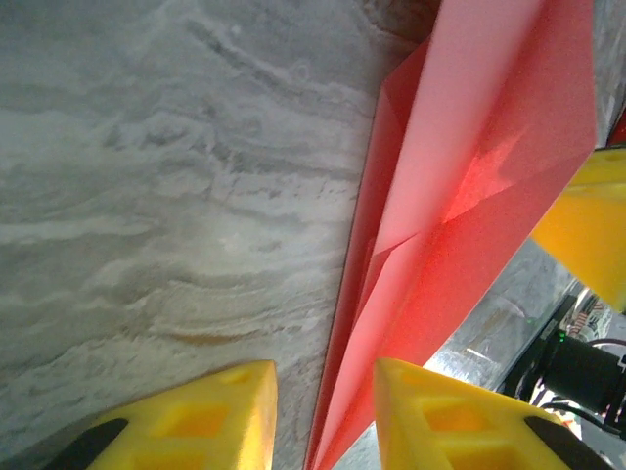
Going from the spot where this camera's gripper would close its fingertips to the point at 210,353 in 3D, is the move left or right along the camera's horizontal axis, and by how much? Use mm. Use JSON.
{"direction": "left", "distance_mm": 25}

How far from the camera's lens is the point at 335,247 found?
0.106 meters

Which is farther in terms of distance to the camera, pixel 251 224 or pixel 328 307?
pixel 328 307

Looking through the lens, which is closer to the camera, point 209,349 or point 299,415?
point 209,349

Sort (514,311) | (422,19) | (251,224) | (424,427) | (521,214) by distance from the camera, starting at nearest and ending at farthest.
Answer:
(424,427) < (251,224) < (422,19) < (521,214) < (514,311)

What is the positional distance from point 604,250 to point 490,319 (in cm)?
14.3

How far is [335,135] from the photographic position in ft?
0.303

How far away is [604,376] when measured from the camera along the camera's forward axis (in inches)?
14.32

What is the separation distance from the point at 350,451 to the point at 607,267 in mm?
114

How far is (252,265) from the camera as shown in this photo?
8.6 centimetres

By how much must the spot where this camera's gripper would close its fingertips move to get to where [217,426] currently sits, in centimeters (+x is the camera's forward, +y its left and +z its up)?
(-2.1, 2.0, -0.1)

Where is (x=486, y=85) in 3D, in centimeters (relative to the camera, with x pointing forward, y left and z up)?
(12.1, -5.3, 4.7)

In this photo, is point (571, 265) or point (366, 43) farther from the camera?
point (571, 265)

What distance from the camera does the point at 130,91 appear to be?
0.190ft

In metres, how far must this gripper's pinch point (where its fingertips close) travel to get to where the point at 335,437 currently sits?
0.058

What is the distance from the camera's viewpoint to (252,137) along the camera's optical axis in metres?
0.076

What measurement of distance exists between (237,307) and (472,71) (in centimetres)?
9.4

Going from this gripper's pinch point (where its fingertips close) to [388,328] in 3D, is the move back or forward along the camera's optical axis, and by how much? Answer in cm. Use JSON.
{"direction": "forward", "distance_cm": 4.6}

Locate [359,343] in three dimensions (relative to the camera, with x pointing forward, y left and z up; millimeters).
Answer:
(127, -14, -36)

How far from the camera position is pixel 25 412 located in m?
0.061

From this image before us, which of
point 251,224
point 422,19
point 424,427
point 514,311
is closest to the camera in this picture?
point 424,427

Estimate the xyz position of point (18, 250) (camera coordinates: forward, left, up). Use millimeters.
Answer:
(54, 42, -2)

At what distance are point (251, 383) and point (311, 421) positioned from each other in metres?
0.059

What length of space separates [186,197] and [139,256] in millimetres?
13

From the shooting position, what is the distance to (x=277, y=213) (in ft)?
0.285

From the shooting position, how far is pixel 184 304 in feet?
0.250

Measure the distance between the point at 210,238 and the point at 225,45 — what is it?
0.035 m
